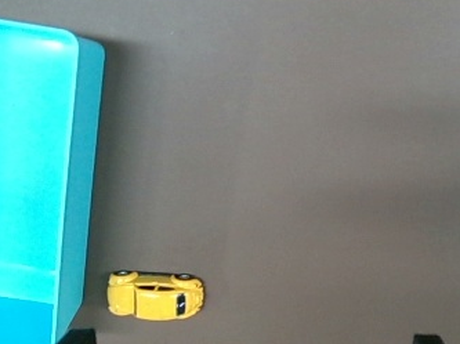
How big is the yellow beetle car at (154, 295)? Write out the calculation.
True span: about 10.5 cm
Opposite edges: (107, 293), (204, 298)
Apparent span = sqrt((204 - 107)^2 + (298 - 293)^2) = 97 px
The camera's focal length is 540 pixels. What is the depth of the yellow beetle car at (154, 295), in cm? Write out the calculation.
Depth = focal length * true span / apparent span = 540 * 10.5 / 97 = 58.5 cm
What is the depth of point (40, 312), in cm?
58.7
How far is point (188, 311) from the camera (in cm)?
59.2
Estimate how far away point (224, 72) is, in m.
0.564
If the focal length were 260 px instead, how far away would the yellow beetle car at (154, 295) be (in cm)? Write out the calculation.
Depth = focal length * true span / apparent span = 260 * 10.5 / 97 = 28.1 cm
